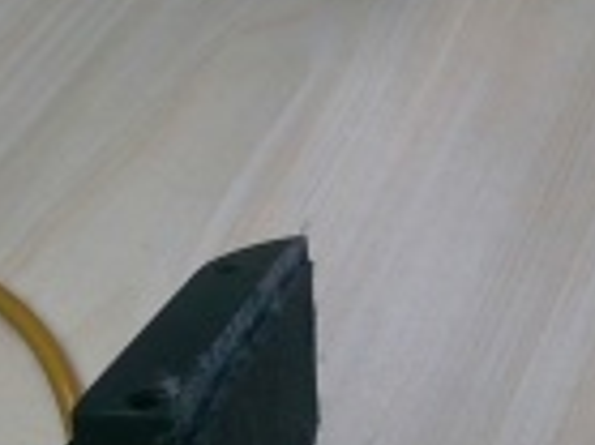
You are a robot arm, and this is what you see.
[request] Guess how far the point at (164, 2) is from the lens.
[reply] 27.1 cm
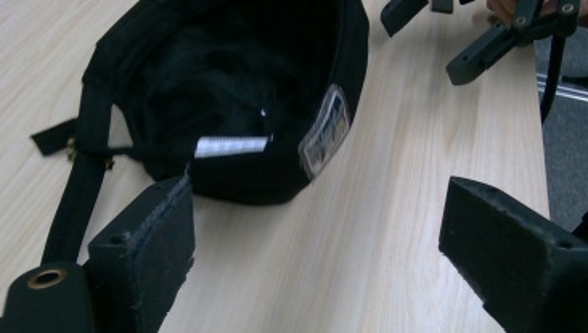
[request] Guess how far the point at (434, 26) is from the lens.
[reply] 33.4 cm
